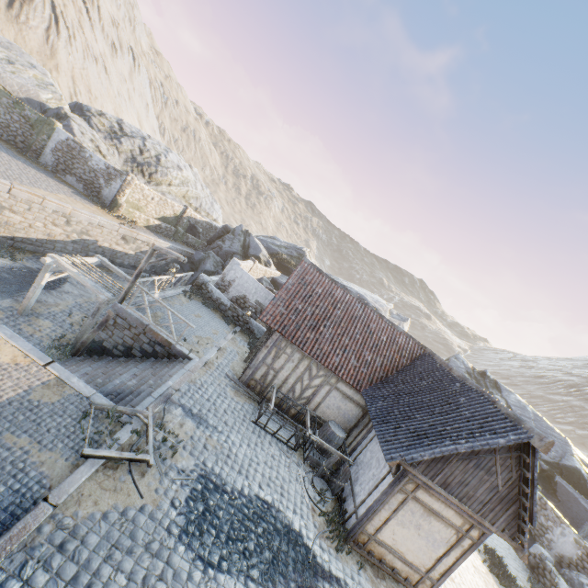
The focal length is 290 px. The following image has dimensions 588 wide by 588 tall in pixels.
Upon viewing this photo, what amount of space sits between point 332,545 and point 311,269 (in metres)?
10.5

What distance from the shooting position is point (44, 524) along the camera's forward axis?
498cm

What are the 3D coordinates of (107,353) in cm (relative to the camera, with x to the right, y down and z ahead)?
(-799, 253, 1256)

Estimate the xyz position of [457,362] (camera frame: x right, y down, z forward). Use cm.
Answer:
(1577, 662, 2844)

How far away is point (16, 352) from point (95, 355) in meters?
5.53

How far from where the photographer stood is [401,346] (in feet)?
47.2

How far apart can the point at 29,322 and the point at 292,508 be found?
13.4m

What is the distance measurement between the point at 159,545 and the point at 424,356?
490 inches

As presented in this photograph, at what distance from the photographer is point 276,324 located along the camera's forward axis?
487 inches

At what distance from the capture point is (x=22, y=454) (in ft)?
18.6

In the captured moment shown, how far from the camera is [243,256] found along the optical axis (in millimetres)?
28391

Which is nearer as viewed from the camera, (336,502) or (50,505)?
(50,505)

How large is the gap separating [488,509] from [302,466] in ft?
18.8

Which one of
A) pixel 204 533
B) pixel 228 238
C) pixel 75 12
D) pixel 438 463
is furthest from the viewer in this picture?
pixel 75 12

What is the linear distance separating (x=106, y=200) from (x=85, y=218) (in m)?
4.64

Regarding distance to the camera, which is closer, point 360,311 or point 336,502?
point 336,502

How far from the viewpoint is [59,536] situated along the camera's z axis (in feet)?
16.3

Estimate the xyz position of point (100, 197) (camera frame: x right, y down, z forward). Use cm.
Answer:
(-1478, -741, 2247)

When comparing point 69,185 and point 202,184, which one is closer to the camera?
point 69,185

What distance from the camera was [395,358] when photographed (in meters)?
14.0

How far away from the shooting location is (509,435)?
7887mm

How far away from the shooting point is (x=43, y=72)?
26.2 metres

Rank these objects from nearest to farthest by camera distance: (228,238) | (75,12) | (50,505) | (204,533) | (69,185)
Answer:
(50,505), (204,533), (69,185), (228,238), (75,12)
